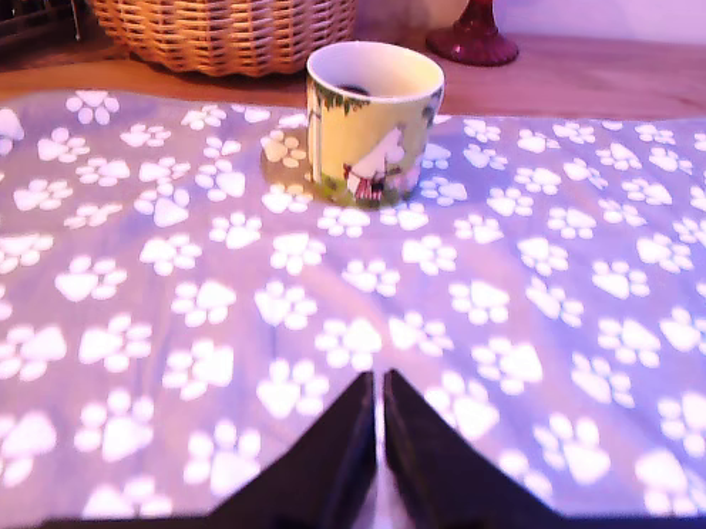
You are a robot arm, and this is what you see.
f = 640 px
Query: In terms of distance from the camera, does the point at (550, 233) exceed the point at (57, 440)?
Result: yes
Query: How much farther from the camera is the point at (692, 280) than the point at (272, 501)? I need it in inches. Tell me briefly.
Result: The front-to-back separation from the point at (272, 501) back to the point at (692, 280) is 11.4 inches.
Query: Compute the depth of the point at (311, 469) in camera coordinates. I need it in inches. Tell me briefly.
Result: The camera is separated from the point at (311, 469) by 3.5 inches.
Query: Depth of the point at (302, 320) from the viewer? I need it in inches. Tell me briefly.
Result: The distance between the lens and the point at (302, 320) is 12.6 inches.
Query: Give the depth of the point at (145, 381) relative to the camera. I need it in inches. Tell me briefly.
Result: From the viewpoint of this photo, the point at (145, 381) is 11.1 inches away.
